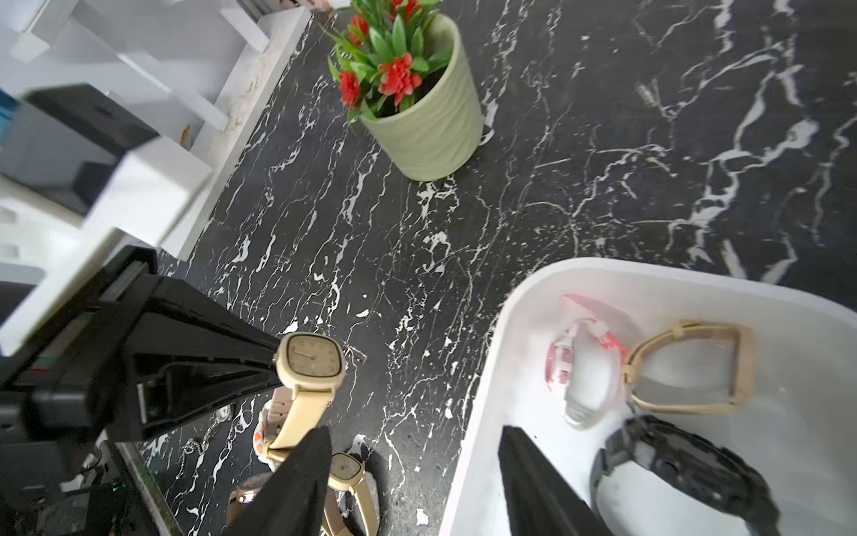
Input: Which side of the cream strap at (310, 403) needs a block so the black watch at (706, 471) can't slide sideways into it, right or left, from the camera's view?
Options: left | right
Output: right
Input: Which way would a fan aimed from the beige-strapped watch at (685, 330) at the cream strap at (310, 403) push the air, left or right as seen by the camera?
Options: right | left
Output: left
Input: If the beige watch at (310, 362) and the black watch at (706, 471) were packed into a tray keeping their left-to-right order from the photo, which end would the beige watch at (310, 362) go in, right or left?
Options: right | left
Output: left
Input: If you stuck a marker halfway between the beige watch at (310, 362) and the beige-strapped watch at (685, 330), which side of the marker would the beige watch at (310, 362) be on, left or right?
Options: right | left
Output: left
